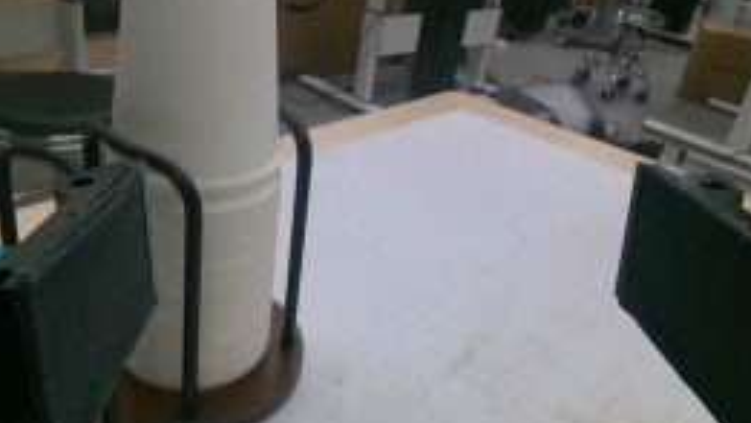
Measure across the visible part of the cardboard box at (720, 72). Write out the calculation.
Actual size ≈ 34.2 cm
Opposite edges: (712, 97), (737, 26)
Size in pixels = √((737 − 712)² + (97 − 26)²) = 75 px
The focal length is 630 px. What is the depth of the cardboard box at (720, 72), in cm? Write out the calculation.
Distance = focal length × actual size / size in pixels = 630 × 34.2 / 75 = 287.3 cm
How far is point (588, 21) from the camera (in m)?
4.14
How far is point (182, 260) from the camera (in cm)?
25.0
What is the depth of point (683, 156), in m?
2.17
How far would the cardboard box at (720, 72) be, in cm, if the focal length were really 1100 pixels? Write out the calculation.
Distance = focal length × actual size / size in pixels = 1100 × 34.2 / 75 = 501.6 cm
